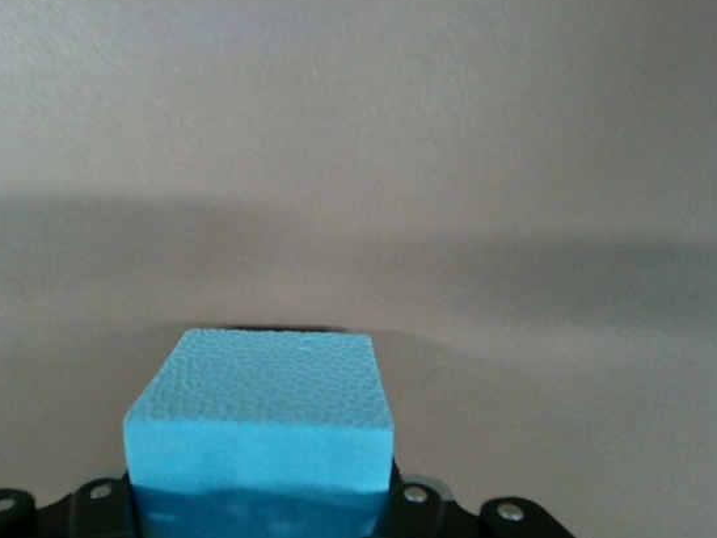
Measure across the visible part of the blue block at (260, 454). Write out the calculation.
Actual size: about 5.8 cm
Opposite edges: (126, 454), (392, 454)
Apparent size = 392 - 126 = 266 px
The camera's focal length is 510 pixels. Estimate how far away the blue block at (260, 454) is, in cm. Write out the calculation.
Depth = focal length * actual size / apparent size = 510 * 5.8 / 266 = 11.1 cm
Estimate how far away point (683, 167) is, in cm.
16.5
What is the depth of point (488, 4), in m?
0.154
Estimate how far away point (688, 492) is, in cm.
19.3
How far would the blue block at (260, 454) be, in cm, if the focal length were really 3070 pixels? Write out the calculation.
Depth = focal length * actual size / apparent size = 3070 * 5.8 / 266 = 66.9 cm
